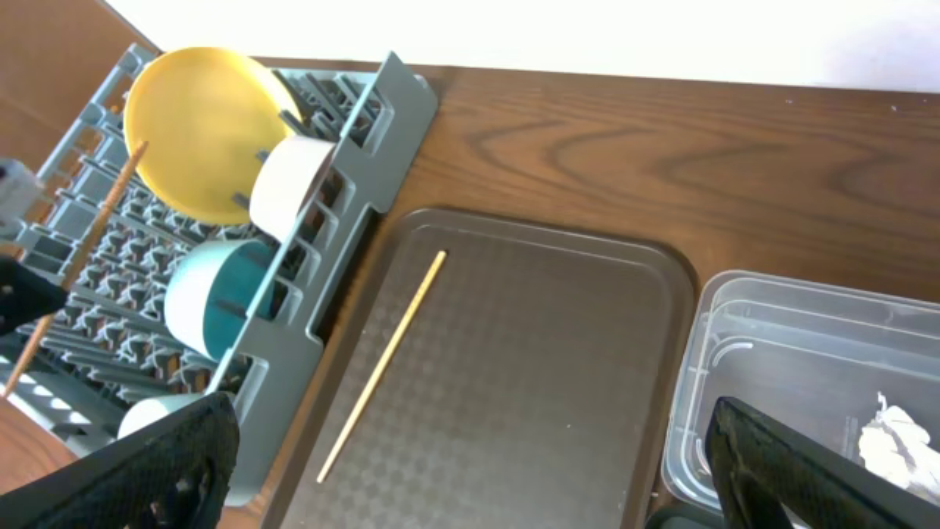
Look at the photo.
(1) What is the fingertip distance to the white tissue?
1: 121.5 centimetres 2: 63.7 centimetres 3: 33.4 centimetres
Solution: 3: 33.4 centimetres
